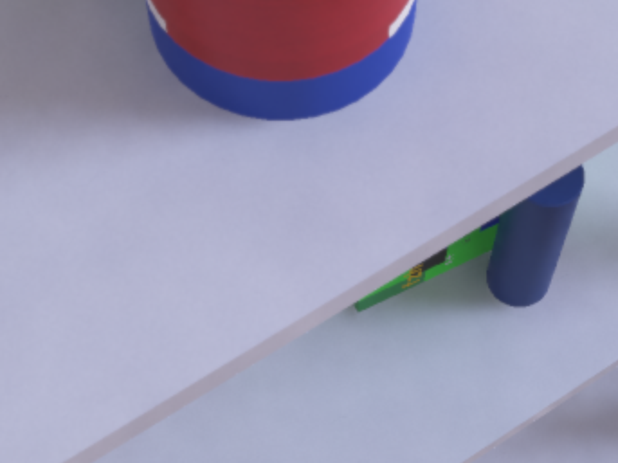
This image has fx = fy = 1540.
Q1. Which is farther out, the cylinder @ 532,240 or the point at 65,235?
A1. Between the cylinder @ 532,240 and the point at 65,235, the greater distance from the camera belongs to the cylinder @ 532,240.

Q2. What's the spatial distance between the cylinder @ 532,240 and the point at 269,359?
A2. The estimated distance from the point at 269,359 to the cylinder @ 532,240 is 0.094 m.

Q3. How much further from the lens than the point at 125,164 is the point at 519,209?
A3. The distance from the camera to the point at 519,209 exceeds that to the point at 125,164 by 0.137 m.

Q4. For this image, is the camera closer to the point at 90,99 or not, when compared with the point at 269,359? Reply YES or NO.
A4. YES

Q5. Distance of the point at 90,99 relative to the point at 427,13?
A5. A string stretched from the point at 427,13 to the point at 90,99 would measure 0.070 m.

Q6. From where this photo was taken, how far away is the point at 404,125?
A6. The distance between the camera and the point at 404,125 comes out to 0.302 m.

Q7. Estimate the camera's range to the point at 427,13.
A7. In this image, the depth of the point at 427,13 is roughly 0.313 m.

